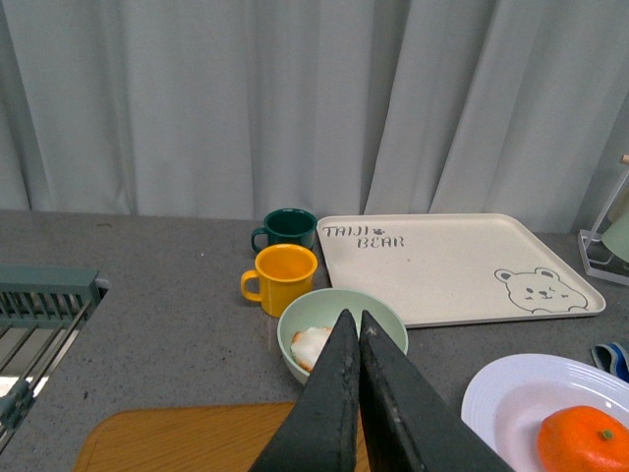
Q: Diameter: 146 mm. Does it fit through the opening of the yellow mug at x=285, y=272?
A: No.
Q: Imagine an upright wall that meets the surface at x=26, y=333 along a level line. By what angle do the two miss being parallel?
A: Roughly 84 deg.
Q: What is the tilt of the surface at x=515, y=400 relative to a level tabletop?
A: Roughly 38 deg.
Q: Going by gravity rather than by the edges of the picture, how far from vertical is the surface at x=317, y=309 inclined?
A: Roughly 27 deg.
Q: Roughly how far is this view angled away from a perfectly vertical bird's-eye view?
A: Roughly 60 deg.
